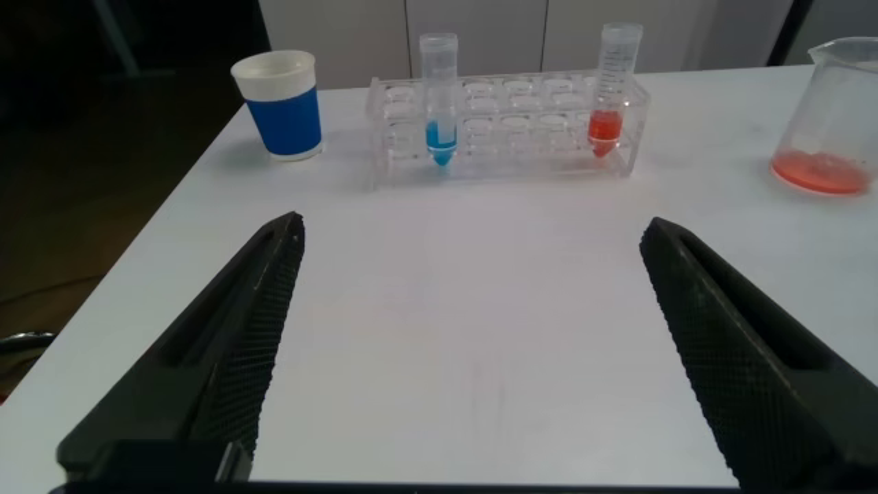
- What does the blue-and-white paper cup @ (x=276, y=80) measure lengthwise?
- 10.6 cm
- To pick up the blue-and-white paper cup @ (x=276, y=80), how wide is it across?
- 6.3 cm
- How much distance separates the camera from the blue-and-white paper cup @ (x=276, y=80)?
- 39.7 cm
